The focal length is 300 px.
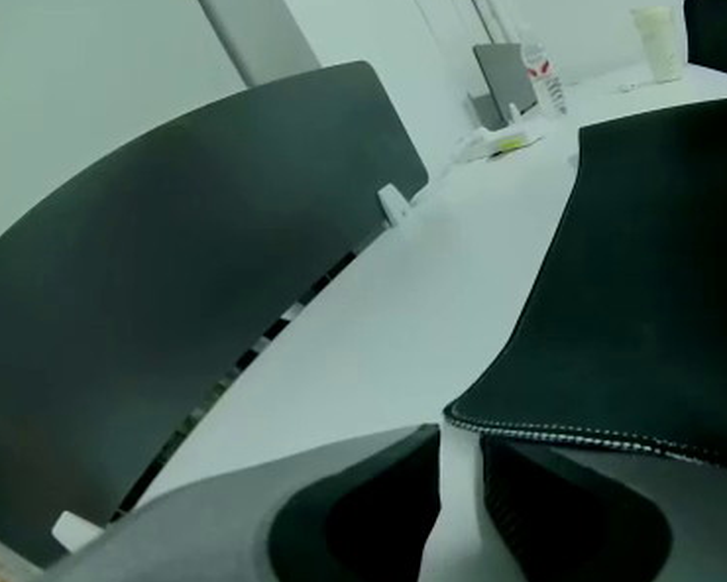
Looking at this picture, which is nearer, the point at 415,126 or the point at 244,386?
the point at 244,386

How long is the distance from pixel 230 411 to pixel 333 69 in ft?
1.481

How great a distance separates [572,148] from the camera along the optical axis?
1.043 ft

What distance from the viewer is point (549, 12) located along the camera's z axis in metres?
0.912

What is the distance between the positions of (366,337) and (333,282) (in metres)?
0.176

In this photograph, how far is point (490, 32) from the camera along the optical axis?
0.967 m

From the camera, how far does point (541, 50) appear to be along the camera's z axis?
452 millimetres

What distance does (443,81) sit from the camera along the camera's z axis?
0.729 m

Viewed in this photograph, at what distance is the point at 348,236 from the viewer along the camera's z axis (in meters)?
0.406

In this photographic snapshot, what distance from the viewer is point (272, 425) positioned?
22.6 centimetres

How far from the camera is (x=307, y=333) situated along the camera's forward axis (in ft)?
1.058

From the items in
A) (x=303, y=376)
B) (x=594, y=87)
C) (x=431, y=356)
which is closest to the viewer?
(x=431, y=356)

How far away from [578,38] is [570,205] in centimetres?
158.8

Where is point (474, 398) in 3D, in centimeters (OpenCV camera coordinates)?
(4.8, 5.0, 12.4)

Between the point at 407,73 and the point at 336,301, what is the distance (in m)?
0.629

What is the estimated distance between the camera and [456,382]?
15.1 cm

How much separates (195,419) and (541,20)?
6.170 feet

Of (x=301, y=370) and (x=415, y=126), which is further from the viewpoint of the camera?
(x=415, y=126)

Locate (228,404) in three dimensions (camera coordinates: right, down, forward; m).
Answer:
(-0.141, 0.113, 0.302)

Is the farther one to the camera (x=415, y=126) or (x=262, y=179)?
(x=415, y=126)

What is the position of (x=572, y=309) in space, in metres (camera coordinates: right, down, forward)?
(0.104, 0.010, 0.124)

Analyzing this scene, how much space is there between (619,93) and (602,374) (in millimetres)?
802

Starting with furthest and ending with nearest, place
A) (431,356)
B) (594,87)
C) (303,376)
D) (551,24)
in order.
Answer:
(551,24) → (594,87) → (303,376) → (431,356)
